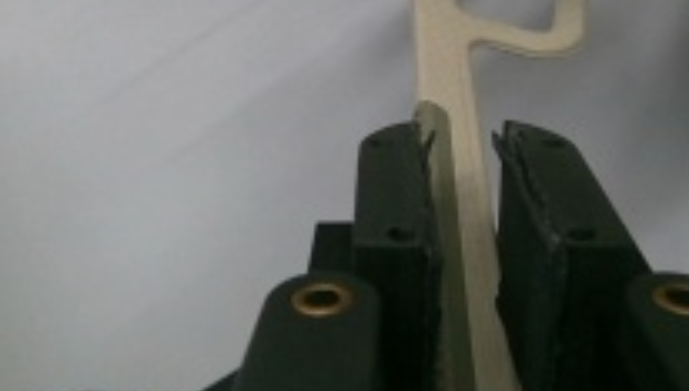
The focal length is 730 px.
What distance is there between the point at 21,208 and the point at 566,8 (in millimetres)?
199

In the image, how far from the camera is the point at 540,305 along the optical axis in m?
0.080

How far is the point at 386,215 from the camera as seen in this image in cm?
8.4

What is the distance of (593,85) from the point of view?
22.6 centimetres

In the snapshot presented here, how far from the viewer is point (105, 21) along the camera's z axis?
307mm

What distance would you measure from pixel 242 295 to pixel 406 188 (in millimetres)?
140

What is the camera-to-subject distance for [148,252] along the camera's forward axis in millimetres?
239

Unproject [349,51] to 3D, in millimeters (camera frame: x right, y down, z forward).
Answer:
(2, -52, 262)

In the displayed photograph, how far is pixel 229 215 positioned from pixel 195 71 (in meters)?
0.069

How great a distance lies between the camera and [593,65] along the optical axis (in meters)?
0.230

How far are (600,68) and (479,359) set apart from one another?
167mm

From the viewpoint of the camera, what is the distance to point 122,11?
30.8cm

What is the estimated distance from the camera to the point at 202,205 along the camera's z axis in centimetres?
24.2

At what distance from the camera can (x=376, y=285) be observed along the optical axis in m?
0.080

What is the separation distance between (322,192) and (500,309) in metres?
0.144

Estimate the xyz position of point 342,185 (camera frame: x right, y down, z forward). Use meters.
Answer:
(0.000, -0.003, 0.231)

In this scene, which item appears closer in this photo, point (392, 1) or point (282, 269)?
point (282, 269)

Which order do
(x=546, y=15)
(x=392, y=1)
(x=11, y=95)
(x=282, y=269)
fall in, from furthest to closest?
(x=11, y=95)
(x=392, y=1)
(x=546, y=15)
(x=282, y=269)

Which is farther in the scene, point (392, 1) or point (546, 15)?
point (392, 1)

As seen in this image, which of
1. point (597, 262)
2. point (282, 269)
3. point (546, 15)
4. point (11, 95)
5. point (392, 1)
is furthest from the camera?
point (11, 95)

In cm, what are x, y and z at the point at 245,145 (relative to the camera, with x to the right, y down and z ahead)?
(-3.3, -1.8, 25.1)

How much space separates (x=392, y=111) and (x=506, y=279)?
0.158m

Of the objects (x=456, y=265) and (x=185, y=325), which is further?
(x=185, y=325)
